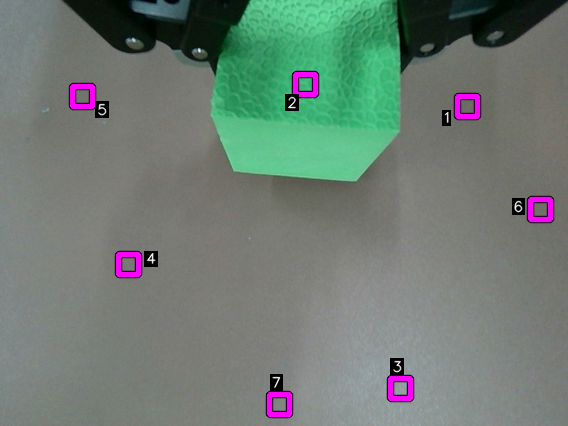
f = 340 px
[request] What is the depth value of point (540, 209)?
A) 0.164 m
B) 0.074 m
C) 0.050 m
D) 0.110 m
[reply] A)
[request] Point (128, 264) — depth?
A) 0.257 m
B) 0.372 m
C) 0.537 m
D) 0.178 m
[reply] D)
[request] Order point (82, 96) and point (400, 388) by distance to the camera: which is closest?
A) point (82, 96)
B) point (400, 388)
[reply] B)
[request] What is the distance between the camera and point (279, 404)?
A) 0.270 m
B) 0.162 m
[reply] B)
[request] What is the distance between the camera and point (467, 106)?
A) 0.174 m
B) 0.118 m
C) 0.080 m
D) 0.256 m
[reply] A)
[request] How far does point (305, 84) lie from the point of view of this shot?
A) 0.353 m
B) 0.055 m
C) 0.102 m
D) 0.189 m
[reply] C)
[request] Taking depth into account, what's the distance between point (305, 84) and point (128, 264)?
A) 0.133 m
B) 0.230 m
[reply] A)
